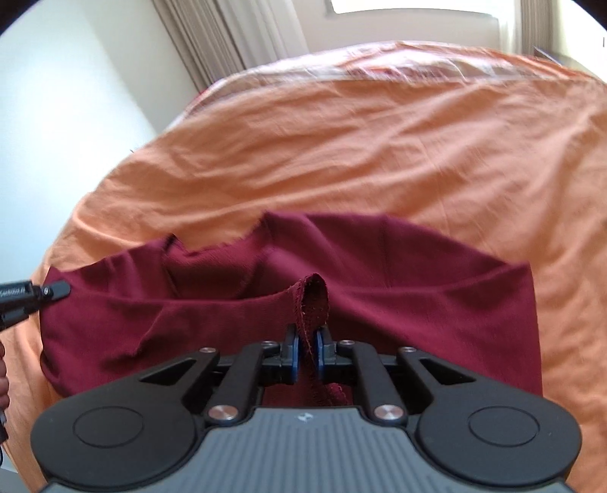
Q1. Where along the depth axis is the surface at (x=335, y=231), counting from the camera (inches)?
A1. 9.8 in

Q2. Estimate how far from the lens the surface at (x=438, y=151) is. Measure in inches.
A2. 11.5 in

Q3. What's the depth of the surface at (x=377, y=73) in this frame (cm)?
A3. 45.9 cm

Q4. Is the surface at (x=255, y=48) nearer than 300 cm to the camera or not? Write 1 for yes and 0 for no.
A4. 1

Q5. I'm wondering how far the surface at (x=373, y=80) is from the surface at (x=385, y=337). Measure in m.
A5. 0.428 m

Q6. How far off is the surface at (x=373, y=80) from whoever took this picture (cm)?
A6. 39.7 cm

